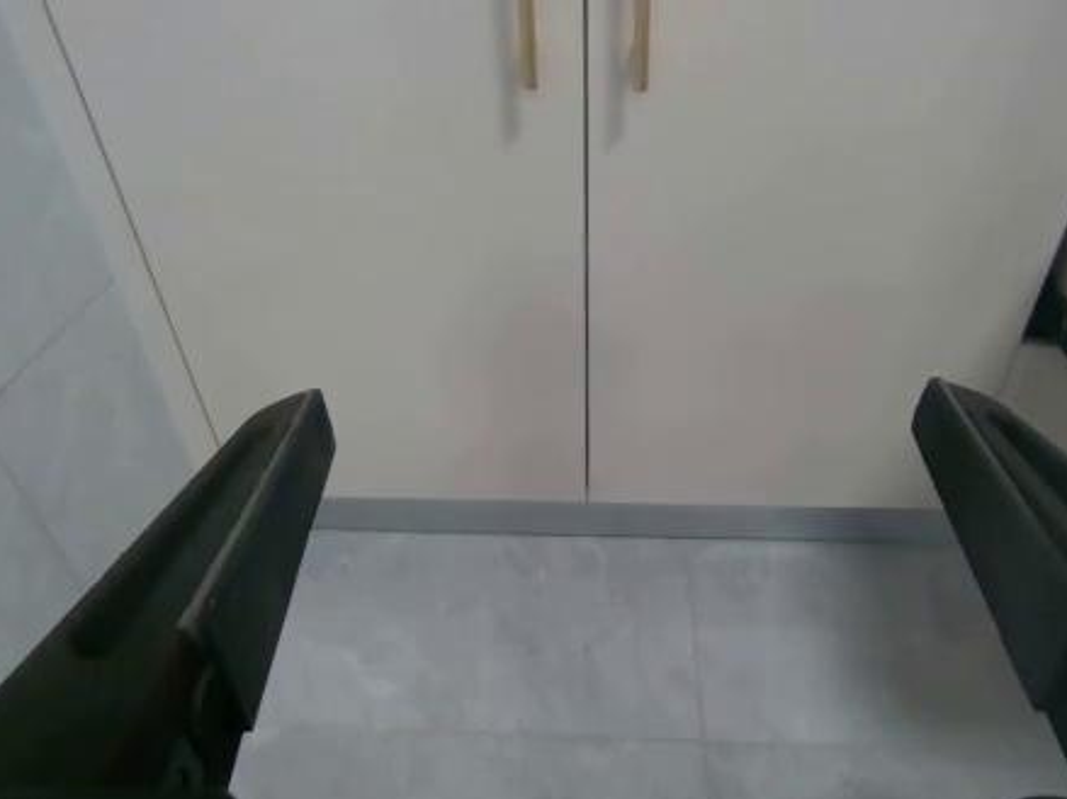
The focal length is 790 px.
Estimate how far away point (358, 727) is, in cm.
81.9
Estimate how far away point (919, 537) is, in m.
1.00
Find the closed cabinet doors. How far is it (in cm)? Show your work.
Position in the image: (769, 244)
Endpoints: (589, 253), (1051, 253)
Size in pixels = 1051 − 589 = 462 px
True size ≈ 40.7 cm
Distance = focal length × true size / size in pixels = 790 × 40.7 / 462 = 69.6 cm
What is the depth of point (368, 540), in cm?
104.0
